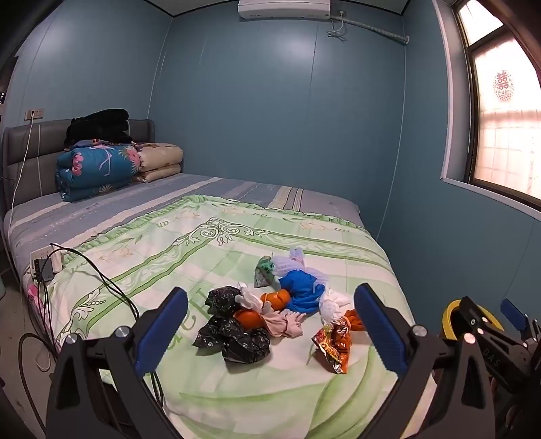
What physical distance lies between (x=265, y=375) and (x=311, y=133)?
1765 mm

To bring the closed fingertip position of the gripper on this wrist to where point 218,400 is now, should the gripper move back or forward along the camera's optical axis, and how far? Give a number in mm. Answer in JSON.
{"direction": "forward", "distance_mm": 71}

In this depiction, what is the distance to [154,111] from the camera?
188.8 centimetres

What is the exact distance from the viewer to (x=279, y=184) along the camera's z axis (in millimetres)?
1860

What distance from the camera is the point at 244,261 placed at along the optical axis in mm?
564

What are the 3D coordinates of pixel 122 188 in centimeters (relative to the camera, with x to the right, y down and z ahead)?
(-112.0, -31.1, 126.8)

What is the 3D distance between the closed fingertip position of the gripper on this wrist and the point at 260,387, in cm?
21.0

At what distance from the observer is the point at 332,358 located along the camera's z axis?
259 millimetres

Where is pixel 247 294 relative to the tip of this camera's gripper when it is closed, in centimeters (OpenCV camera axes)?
(-3.8, 7.2, 20.0)

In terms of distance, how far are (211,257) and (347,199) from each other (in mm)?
1461

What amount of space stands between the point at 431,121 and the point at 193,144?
209.8 centimetres

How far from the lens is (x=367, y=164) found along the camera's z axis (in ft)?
5.232

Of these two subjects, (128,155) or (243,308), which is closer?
(243,308)

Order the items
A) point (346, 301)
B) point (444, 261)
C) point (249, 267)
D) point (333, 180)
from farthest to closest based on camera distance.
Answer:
point (333, 180)
point (444, 261)
point (249, 267)
point (346, 301)

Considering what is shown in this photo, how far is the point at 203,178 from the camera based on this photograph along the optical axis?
179.9cm

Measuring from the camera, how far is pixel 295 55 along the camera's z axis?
1.390 meters

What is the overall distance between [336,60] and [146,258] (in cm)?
201.5

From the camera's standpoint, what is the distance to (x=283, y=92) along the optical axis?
1.554m

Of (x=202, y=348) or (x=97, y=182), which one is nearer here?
(x=202, y=348)

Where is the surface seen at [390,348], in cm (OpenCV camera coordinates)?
(5.1, 5.1, 6.8)

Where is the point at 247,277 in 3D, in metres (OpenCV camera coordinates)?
(-0.057, 0.118, 0.500)

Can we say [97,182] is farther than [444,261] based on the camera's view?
Yes

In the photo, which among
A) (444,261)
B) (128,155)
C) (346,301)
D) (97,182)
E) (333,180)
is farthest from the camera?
(333,180)

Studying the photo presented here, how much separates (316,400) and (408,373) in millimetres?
252

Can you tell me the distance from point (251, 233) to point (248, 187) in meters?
0.986

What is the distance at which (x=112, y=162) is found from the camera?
1.046m

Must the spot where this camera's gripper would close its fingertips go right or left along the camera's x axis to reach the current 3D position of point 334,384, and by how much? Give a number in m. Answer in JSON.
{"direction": "right", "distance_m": 0.095}
